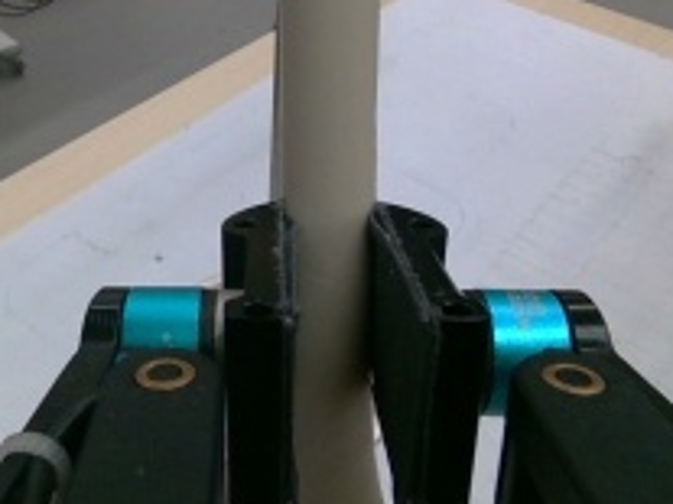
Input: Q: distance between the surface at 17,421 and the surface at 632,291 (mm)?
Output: 390 millimeters
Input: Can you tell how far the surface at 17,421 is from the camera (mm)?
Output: 365 millimeters
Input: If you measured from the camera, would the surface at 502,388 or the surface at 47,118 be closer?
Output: The surface at 502,388
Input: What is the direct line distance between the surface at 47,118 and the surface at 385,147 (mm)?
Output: 1268 millimeters
